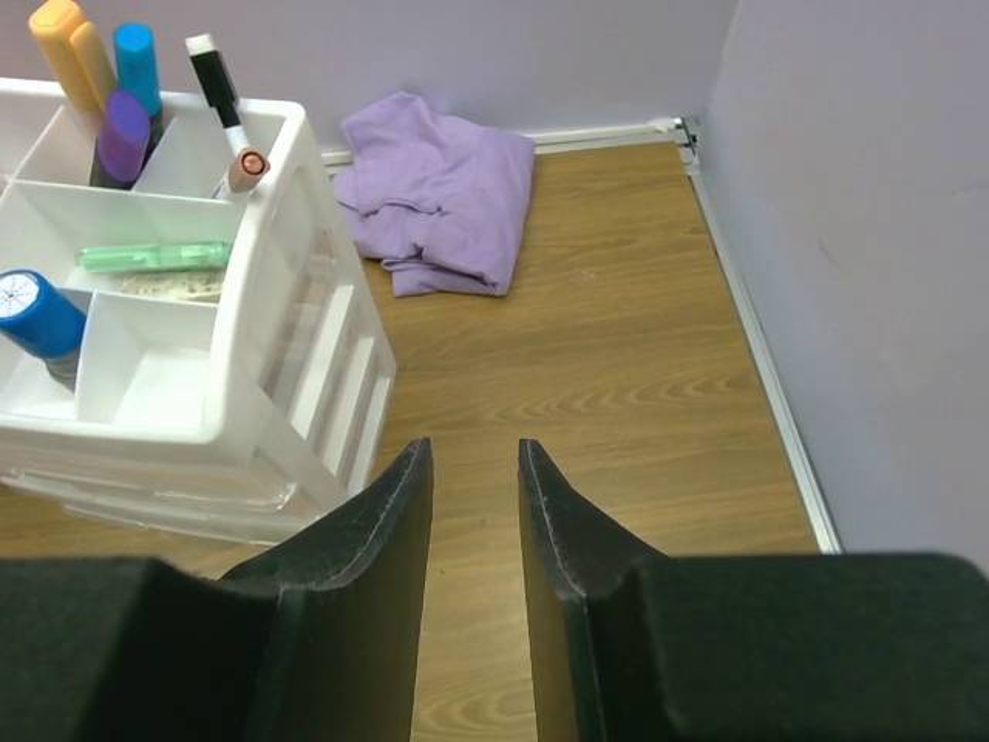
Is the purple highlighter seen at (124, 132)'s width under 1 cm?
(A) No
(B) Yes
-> A
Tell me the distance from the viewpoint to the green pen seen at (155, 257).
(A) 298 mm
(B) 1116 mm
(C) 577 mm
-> A
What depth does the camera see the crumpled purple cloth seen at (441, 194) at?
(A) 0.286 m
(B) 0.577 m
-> B
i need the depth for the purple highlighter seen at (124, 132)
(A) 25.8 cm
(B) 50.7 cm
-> A
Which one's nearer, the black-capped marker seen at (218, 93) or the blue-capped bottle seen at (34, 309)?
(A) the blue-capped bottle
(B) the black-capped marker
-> A
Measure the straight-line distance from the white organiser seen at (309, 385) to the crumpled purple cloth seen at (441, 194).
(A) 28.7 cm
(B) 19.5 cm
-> A
